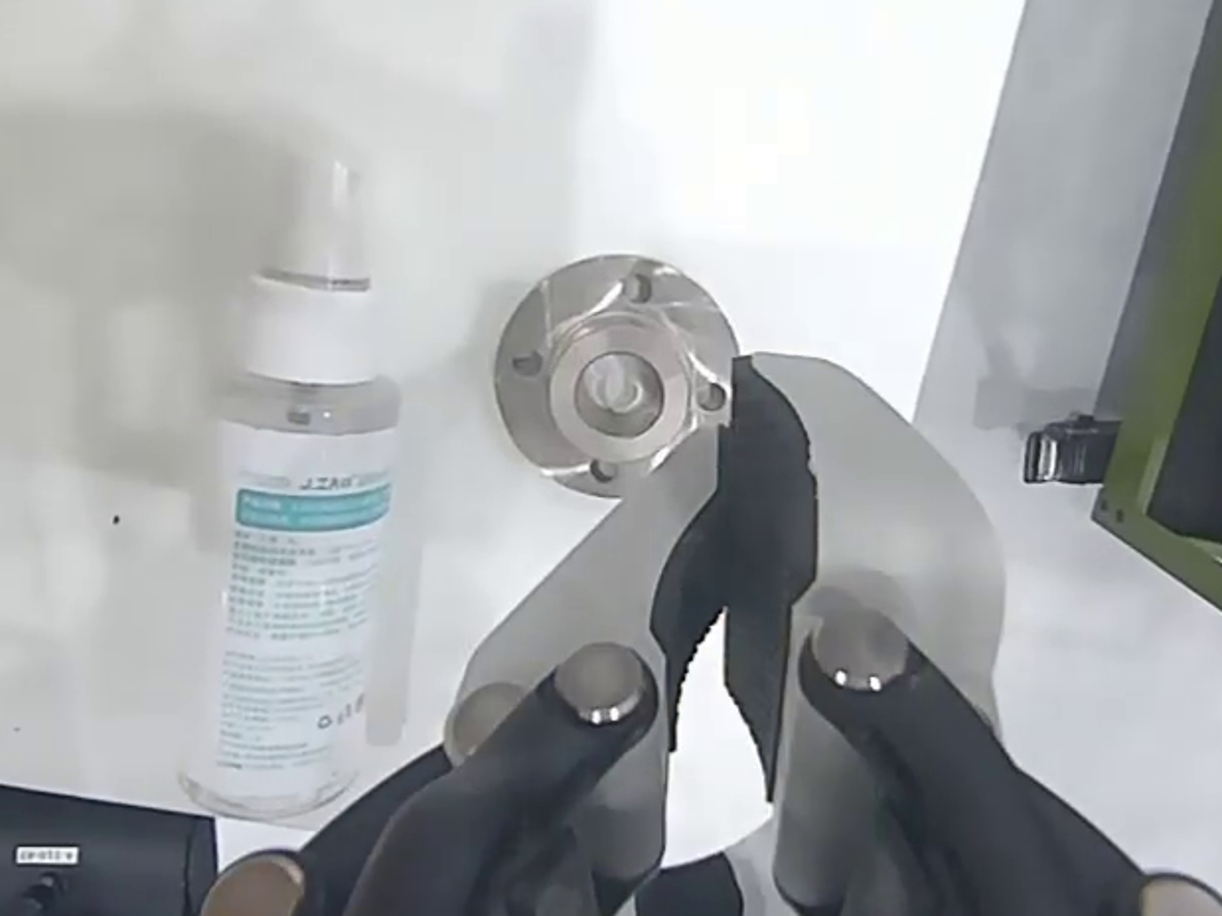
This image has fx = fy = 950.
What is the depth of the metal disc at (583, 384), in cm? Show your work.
Actual size ≈ 5.4 cm
Edges: (511, 439), (706, 294)
Size in the image = √((706 - 511)² + (439 - 294)²) = 243 px
Distance = focal length · actual size / size in the image = 950 · 5.4 / 243 = 21.1 cm
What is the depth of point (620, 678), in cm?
8.4
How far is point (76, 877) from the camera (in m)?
0.60
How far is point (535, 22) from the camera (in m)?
0.20
